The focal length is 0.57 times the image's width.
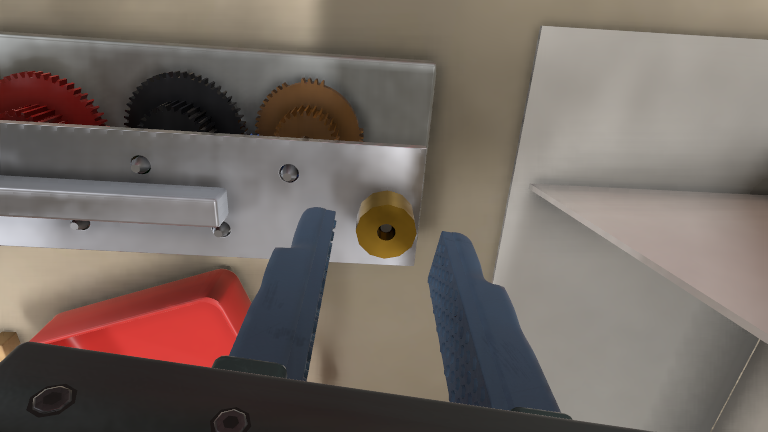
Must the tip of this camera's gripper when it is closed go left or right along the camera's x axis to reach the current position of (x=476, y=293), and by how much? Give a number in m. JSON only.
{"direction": "right", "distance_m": 0.024}

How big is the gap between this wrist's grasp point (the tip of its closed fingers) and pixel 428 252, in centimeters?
12.9

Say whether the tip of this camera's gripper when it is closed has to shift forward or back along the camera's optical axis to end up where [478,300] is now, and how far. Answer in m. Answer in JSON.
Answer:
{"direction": "back", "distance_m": 0.038}

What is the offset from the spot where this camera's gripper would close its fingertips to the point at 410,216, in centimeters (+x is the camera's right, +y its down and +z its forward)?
(1.0, -1.0, 0.6)

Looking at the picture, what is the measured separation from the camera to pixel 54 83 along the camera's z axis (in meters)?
0.188

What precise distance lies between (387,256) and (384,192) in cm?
2.4

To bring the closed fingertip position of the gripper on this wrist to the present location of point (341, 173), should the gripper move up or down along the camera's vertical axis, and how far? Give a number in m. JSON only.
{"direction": "up", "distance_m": 0.026}

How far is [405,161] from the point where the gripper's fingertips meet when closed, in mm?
37

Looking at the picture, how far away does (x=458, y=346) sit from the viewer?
0.110 meters

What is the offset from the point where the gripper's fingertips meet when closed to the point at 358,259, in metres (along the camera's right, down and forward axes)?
(-0.011, 0.008, 0.036)

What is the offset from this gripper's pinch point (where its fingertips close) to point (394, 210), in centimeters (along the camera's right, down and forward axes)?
(0.4, -1.2, 0.5)

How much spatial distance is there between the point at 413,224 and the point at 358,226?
0.020 metres

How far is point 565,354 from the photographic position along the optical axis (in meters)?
0.310

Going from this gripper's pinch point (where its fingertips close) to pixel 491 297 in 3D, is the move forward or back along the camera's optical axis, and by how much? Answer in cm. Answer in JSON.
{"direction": "back", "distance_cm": 3.6}

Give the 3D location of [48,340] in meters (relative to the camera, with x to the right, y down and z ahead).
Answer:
(-0.195, 0.072, 0.260)

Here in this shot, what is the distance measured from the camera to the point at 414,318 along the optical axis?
29.9 cm

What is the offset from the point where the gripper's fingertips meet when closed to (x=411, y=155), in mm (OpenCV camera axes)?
(11, -33, 17)

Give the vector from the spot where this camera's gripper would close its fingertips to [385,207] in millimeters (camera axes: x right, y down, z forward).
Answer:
(1, -13, 4)

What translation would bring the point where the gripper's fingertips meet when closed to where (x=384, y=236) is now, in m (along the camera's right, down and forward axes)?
(0.000, -0.003, 0.013)

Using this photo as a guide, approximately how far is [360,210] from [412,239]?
22 millimetres
